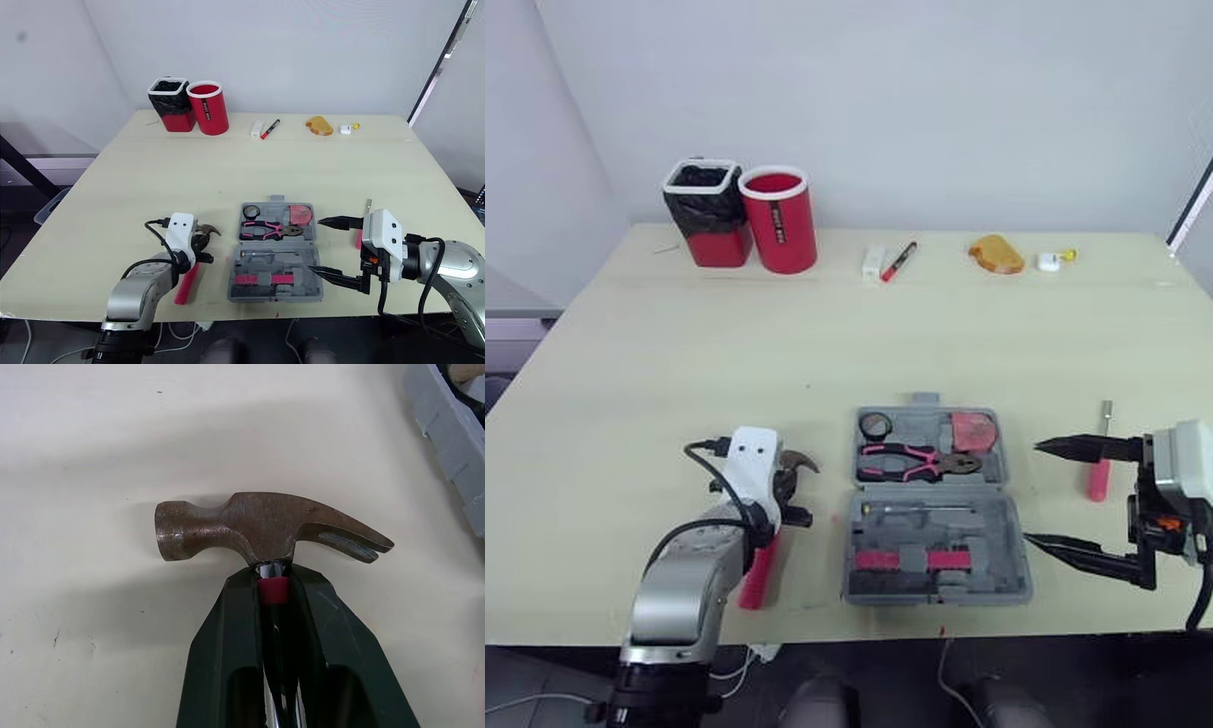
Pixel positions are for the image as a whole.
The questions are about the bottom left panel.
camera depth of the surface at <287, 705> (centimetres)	7.7
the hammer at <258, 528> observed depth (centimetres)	9.4
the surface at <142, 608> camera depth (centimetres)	10.4
